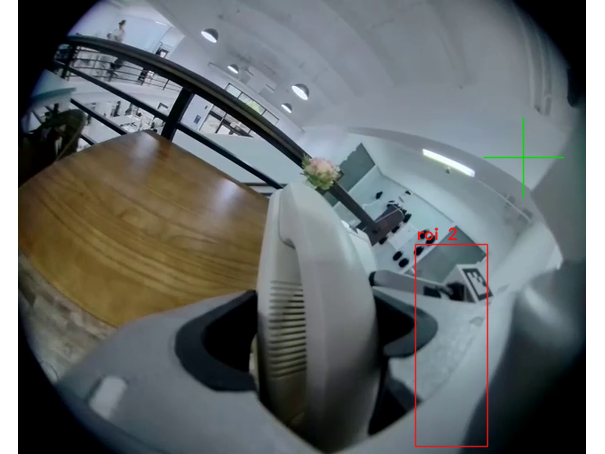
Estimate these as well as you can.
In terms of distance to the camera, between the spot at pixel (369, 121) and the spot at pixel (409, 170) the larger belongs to the spot at pixel (409, 170).
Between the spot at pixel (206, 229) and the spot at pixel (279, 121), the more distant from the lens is the spot at pixel (279, 121).
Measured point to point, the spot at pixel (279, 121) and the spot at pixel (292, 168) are four hundred fifty centimetres apart.
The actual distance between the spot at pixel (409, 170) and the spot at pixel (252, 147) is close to three hundred eighty-seven centimetres.
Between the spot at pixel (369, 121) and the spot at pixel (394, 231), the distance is two hundred sixty centimetres.
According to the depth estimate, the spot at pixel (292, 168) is two hundred thirty-two centimetres from the camera.
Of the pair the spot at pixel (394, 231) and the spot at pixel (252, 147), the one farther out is the spot at pixel (394, 231).
